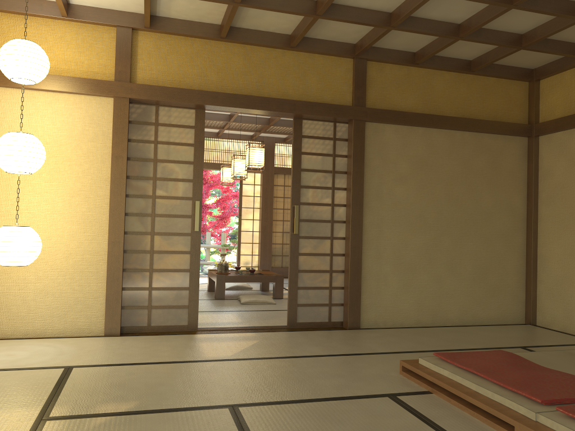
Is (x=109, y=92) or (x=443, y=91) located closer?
(x=109, y=92)

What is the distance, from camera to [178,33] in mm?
4823

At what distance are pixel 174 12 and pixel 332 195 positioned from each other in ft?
7.90

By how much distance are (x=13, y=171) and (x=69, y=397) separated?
1818 mm

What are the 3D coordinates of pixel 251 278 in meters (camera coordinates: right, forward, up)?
(-0.52, 7.26, -0.91)

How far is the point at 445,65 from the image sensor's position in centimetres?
561

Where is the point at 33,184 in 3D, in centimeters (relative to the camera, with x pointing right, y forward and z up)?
(-229, 449, 28)

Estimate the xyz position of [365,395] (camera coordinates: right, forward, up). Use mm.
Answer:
(489, 3110, -1127)

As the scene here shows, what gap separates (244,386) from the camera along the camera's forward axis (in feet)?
10.6

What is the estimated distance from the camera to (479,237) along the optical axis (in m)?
5.77

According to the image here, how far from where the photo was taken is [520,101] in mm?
5969

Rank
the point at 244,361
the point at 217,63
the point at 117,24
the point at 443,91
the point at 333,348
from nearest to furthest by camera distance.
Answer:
the point at 244,361 → the point at 333,348 → the point at 117,24 → the point at 217,63 → the point at 443,91

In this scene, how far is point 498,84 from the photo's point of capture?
5.89 metres

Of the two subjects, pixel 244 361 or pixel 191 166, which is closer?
pixel 244 361

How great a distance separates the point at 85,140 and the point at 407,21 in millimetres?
3180

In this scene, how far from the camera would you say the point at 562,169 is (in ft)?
18.3

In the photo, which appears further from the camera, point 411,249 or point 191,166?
point 411,249

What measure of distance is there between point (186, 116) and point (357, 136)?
181cm

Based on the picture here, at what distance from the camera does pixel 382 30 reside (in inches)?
185

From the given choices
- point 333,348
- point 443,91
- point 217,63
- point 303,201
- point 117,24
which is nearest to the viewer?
point 333,348

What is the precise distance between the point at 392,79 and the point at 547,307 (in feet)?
10.3

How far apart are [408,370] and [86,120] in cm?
355

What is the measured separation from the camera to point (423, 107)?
5.61m
